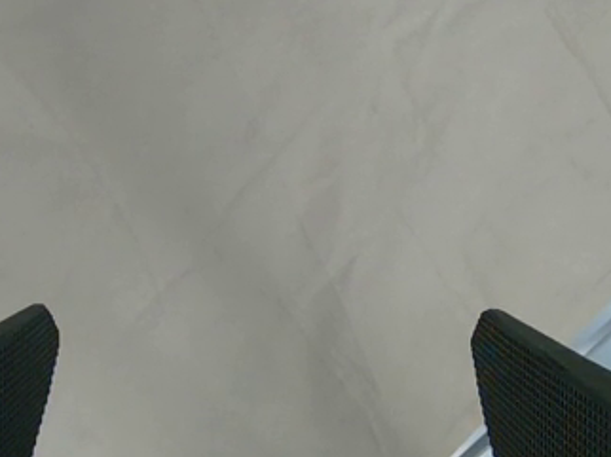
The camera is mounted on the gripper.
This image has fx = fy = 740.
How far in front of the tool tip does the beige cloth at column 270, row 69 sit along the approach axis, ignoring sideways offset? Looks like 0.194 m.
